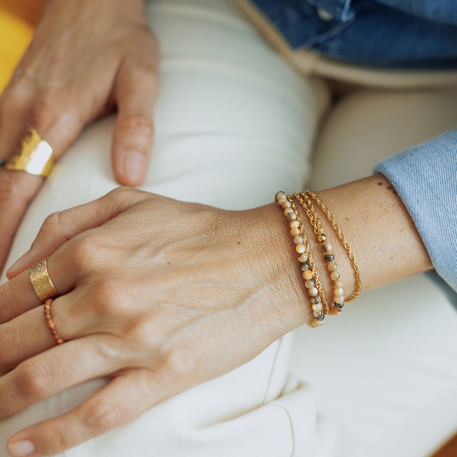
- What does the beaded bracelet at (304, 259) measure lengthwise, in inches? Leave out the unit.
= 2.3
- Which of the beaded bracelet at (304, 259) and the gold band ring at (32, 155) is the camera farther from?
= gold band ring
- Measure the straight-line distance from the beaded bracelet at (304, 259) to the orange beaded ring at (51, 321). (Unit: inches) Leave out the unit.
= 4.1
- The orange beaded ring at (51, 321): how long, in inches? Leave out the unit.
= 0.7
